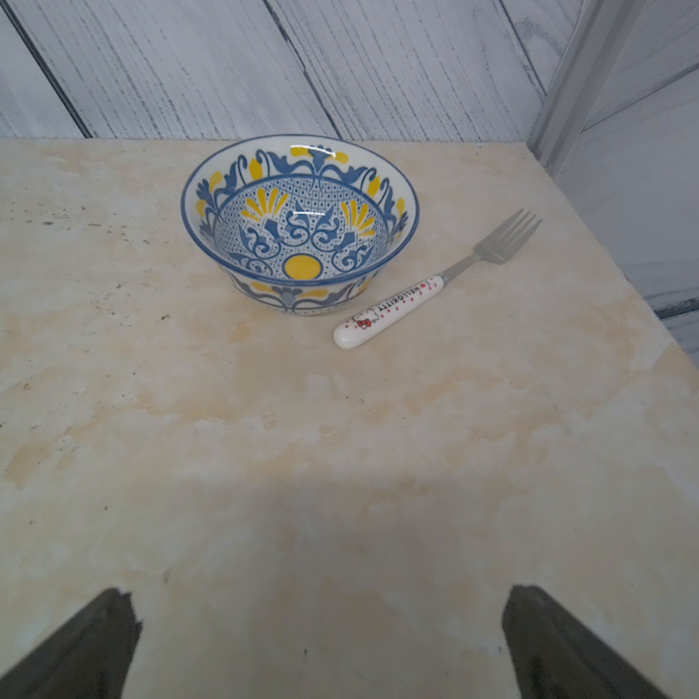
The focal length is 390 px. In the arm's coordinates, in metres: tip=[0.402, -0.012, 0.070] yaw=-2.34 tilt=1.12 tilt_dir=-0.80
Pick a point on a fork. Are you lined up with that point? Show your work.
Fork: pixel (425, 291)
Spot straight below the gripper: (317, 619)
Error right in the picture ≈ 0.060 m
Error up in the picture ≈ 0.151 m
Picture right, in the arm's axes = (cos(yaw), sin(yaw)) = (cos(-2.34), sin(-2.34)) = (-0.696, -0.718)
Picture up, in the arm's axes = (-sin(yaw), cos(yaw)) = (0.718, -0.696)
Move = error right · picture right + error up · picture up = 0.060 · (-0.696, -0.718) + 0.151 · (0.718, -0.696) = (0.067, -0.148) m
New position = tip + move = (0.402, -0.012) + (0.067, -0.148) = (0.469, -0.160) m
Length of the move = √(0.067² + (-0.148)²) = 0.162 m
Lined up (within 0.02 m)? 0.162 ≥ 0.02, so no
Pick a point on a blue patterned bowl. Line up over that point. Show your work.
Blue patterned bowl: pixel (299, 223)
Spot straight below the gripper: (317, 619)
Error right in the picture ≈ -0.015 m
Error up in the picture ≈ 0.188 m
Picture right, in the arm's axes = (cos(yaw), sin(yaw)) = (cos(-2.34), sin(-2.34)) = (-0.696, -0.718)
Picture up, in the arm's axes = (-sin(yaw), cos(yaw)) = (0.718, -0.696)
Move = error right · picture right + error up · picture up = -0.015 · (-0.696, -0.718) + 0.188 · (0.718, -0.696) = (0.145, -0.120) m
New position = tip + move = (0.402, -0.012) + (0.145, -0.120) = (0.547, -0.132) m
Length of the move = √(0.145² + (-0.120)²) = 0.188 m
Lined up before moving (within 0.02 m)? 0.188 ≥ 0.02, so no
